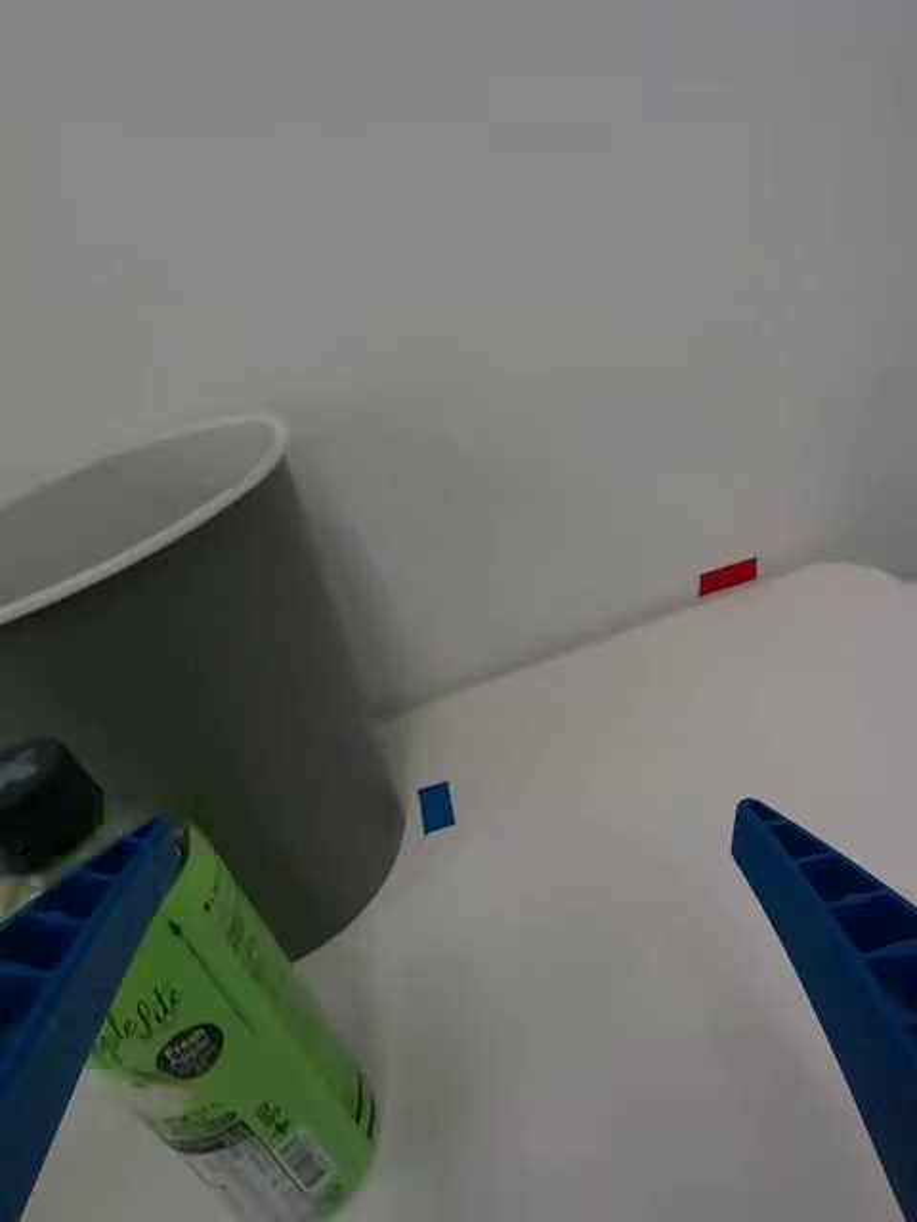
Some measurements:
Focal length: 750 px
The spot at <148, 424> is 24 centimetres above the table.
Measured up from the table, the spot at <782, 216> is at 23 centimetres.
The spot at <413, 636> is 5 centimetres above the table.
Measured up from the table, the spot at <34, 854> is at 19 centimetres.
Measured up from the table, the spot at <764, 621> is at 0 centimetres.
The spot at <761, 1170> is 0 centimetres above the table.
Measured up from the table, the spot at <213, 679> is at 17 centimetres.
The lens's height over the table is 30 centimetres.
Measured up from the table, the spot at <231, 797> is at 11 centimetres.
